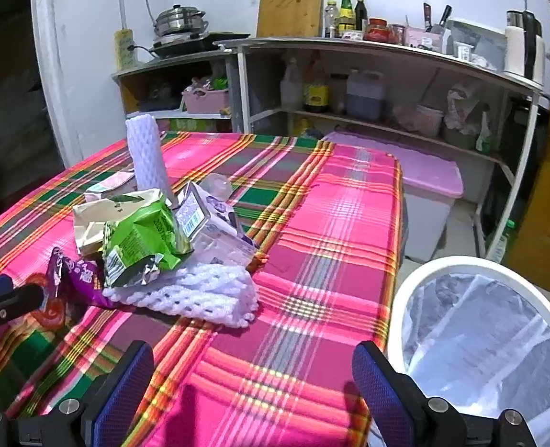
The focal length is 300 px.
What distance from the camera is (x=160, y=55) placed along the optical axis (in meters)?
1.104

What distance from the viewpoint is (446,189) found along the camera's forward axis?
2.598 feet

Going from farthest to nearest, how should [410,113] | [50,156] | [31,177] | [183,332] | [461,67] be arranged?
[50,156] > [31,177] > [410,113] > [461,67] > [183,332]

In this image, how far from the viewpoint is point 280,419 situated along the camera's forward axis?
129 mm

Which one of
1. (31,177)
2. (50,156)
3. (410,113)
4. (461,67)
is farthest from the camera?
(50,156)

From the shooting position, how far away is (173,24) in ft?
4.077

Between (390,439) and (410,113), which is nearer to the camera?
(390,439)

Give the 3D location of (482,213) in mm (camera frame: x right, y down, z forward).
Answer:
(960, -85, 1121)

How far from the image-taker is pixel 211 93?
1060mm

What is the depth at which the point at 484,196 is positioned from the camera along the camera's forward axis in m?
1.126

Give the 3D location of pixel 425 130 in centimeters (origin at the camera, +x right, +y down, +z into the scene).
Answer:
(59.9, -38.7, 103.1)

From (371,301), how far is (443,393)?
0.238 m

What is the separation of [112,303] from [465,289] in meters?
0.351

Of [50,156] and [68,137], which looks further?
[50,156]

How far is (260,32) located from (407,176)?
3.157ft

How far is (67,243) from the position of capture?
10.57 inches

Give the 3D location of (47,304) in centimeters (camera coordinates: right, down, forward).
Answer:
(-16.7, 5.4, 16.3)

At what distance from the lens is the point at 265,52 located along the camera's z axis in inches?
44.21

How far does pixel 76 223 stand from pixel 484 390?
0.503 metres

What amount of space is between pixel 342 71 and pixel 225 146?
0.928 m

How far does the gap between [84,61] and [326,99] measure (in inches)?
45.18

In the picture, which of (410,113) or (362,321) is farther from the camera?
(410,113)

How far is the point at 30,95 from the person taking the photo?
2043mm
